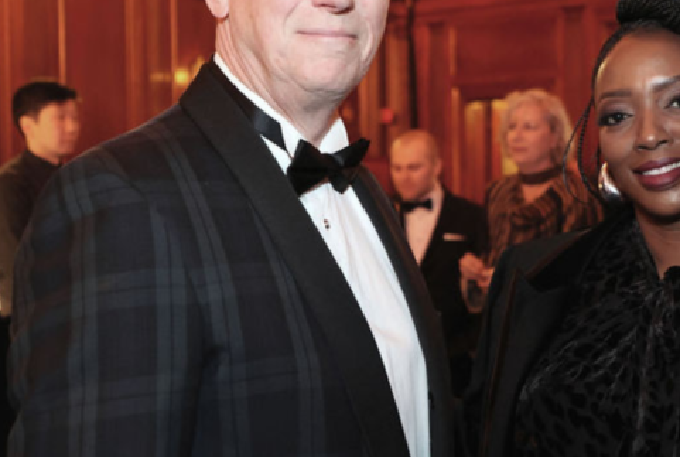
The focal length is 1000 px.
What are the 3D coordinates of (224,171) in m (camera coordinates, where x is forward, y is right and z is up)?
(1.30, -0.15, 0.07)

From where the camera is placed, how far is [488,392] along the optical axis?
1776 millimetres

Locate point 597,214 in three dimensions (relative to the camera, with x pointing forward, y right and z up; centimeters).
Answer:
(325, 85, 5)

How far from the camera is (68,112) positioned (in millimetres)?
5013

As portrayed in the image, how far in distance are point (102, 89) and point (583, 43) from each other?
4221 mm

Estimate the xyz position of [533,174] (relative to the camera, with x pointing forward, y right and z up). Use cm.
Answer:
(400, 78, 22)

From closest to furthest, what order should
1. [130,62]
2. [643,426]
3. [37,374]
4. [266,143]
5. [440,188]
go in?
[37,374], [266,143], [643,426], [440,188], [130,62]

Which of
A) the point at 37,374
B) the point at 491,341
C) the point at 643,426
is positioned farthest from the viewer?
the point at 491,341

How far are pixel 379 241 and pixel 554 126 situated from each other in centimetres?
263

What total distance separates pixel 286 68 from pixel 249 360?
15.9 inches

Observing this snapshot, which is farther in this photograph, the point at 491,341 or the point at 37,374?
the point at 491,341

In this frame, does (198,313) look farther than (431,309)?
No

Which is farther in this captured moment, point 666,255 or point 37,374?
point 666,255

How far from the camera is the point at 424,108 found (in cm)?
974

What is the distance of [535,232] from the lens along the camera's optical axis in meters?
3.80

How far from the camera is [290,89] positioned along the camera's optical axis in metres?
1.37

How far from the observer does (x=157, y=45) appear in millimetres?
7593

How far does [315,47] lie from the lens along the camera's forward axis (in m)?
1.34

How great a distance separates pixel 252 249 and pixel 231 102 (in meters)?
0.23

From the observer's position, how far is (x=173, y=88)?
7682 mm

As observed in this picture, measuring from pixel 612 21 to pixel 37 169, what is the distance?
18.1 ft

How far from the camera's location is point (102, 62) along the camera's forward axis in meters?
7.14

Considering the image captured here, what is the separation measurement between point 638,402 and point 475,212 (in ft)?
10.2
